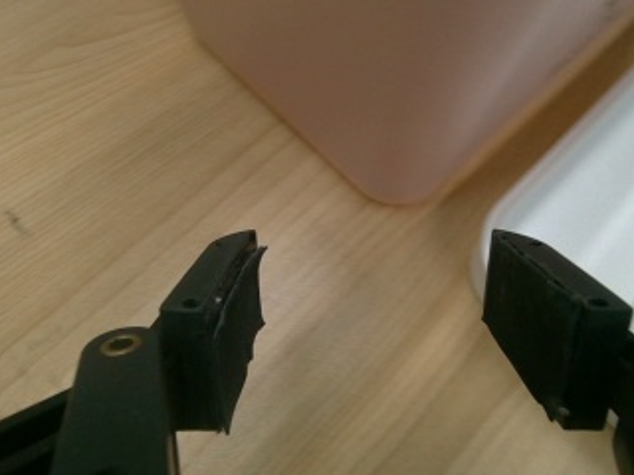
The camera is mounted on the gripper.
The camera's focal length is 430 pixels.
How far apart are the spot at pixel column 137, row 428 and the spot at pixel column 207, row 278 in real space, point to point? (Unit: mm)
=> 33 millimetres
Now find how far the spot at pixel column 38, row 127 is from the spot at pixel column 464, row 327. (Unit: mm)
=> 198 millimetres
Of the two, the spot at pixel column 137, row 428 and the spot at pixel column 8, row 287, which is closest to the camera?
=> the spot at pixel column 137, row 428
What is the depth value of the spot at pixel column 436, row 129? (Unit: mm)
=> 134 millimetres
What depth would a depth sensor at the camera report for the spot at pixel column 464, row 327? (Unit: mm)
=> 165 millimetres
